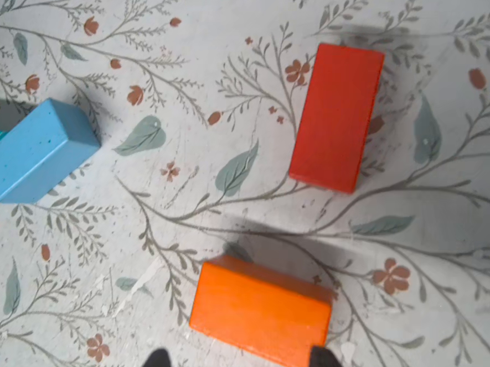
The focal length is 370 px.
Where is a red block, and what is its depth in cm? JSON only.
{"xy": [336, 114], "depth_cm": 16.5}
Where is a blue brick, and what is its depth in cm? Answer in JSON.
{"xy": [45, 148], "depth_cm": 20.2}
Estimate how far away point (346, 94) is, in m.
0.165
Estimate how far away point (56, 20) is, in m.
0.248
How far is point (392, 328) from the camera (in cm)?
17.4
